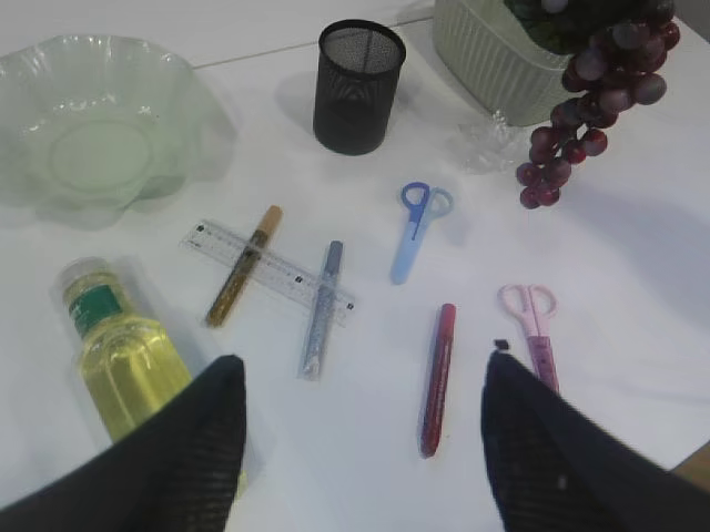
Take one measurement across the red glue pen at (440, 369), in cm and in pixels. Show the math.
True span ~ 12.9 cm
Edges: (427, 457), (450, 304)
Apparent span = sqrt((450 - 427)**2 + (457 - 304)**2) = 155 px
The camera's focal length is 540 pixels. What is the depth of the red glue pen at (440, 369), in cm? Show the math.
Distance = focal length * true span / apparent span = 540 * 12.9 / 155 = 44.9 cm
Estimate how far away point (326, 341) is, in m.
0.448
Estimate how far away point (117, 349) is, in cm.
37.1
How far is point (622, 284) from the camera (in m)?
0.528
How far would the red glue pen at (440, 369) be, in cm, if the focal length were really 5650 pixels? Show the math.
Distance = focal length * true span / apparent span = 5650 * 12.9 / 155 = 470.2 cm
